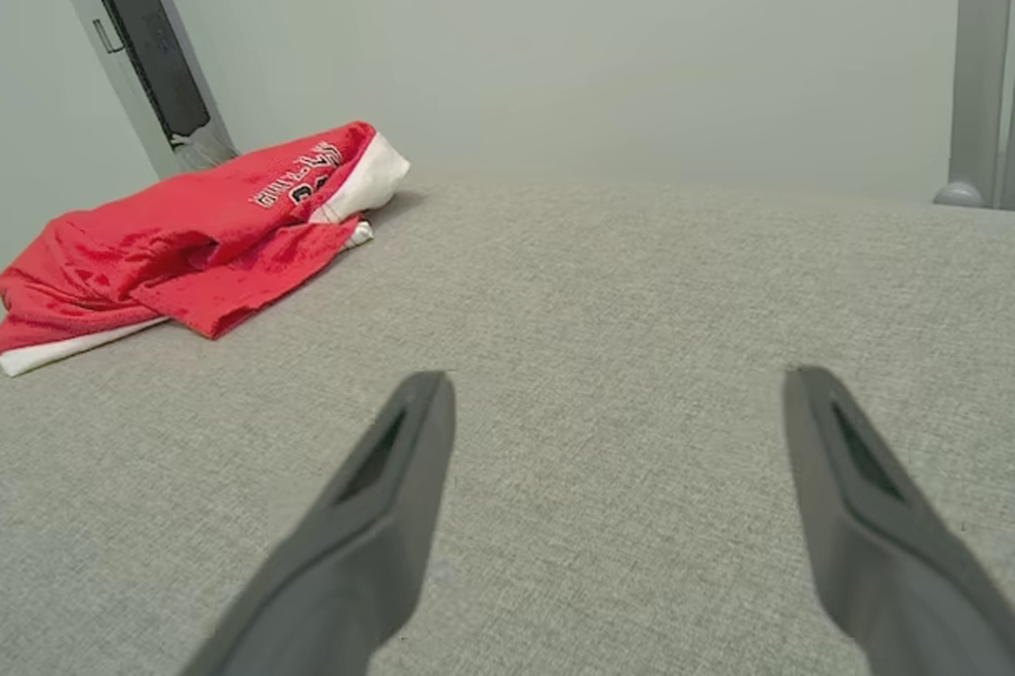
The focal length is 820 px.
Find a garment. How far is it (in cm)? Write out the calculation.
Pixel: (187, 240)
Endpoints: (2, 318), (394, 193)
Size in the image = √((394 − 2)² + (318 − 193)²) = 411 px
Physical size ≈ 21.6 cm
Distance from the camera = focal length × physical size ÷ size in the image = 820 × 21.6 ÷ 411 = 43.1 cm
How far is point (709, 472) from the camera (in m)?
0.26
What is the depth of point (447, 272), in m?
0.41
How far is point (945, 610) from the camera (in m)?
0.07
